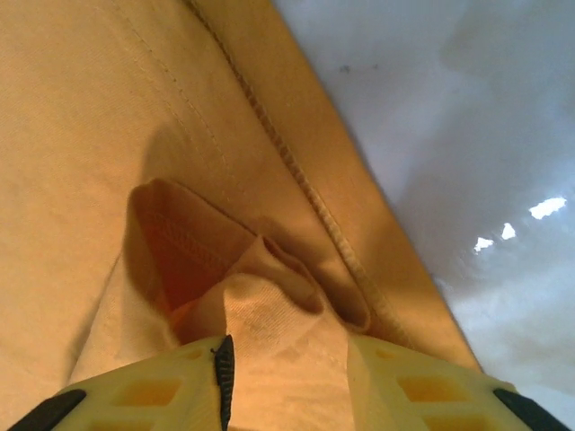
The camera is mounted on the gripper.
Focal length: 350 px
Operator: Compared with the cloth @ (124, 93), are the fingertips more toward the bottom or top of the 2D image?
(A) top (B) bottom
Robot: (B)
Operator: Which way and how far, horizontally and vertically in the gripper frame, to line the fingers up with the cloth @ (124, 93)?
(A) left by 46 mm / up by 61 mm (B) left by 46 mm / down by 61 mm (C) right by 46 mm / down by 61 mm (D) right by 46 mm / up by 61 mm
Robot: (A)
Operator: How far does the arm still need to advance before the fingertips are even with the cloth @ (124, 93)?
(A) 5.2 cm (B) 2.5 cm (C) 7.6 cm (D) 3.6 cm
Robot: (D)
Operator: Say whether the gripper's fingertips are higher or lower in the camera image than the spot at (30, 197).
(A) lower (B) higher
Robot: (A)
